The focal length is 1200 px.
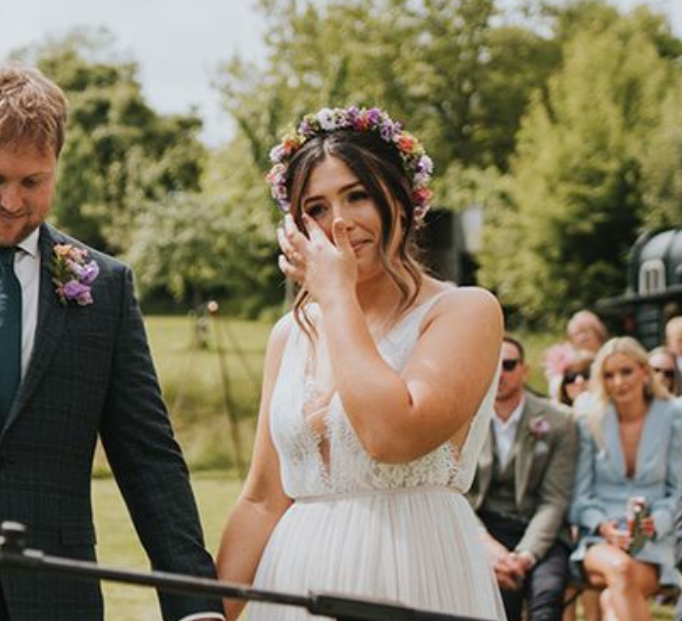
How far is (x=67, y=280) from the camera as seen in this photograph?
2854 millimetres

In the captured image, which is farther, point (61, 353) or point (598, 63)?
point (598, 63)

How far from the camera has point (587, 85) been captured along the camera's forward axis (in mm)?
33936

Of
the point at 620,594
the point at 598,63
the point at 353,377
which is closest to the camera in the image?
the point at 353,377

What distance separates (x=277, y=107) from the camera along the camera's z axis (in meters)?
33.7

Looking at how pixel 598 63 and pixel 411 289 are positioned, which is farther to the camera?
pixel 598 63

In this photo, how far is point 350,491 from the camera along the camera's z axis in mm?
2872

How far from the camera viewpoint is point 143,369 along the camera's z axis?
3.02m

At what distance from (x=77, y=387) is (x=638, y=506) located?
4804 millimetres

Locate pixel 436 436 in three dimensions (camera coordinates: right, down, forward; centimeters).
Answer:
(22, 29, 272)

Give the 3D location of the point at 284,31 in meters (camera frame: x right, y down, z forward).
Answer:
(-1.81, -8.78, 38.52)

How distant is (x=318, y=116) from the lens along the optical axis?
3.09 metres

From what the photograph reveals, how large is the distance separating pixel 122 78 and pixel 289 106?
18.5 meters

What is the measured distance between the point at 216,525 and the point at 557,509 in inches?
262

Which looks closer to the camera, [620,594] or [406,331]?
[406,331]

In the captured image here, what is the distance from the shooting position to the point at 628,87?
113ft

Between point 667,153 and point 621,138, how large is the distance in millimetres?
2402

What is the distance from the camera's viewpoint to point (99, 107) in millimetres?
51587

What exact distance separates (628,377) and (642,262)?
11.0 metres

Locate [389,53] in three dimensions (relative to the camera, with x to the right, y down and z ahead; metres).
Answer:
(1.46, -7.81, 37.28)

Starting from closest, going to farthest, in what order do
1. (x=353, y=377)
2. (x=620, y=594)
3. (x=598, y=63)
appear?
1. (x=353, y=377)
2. (x=620, y=594)
3. (x=598, y=63)

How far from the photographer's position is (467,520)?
9.72ft

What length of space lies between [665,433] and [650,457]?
0.18 metres
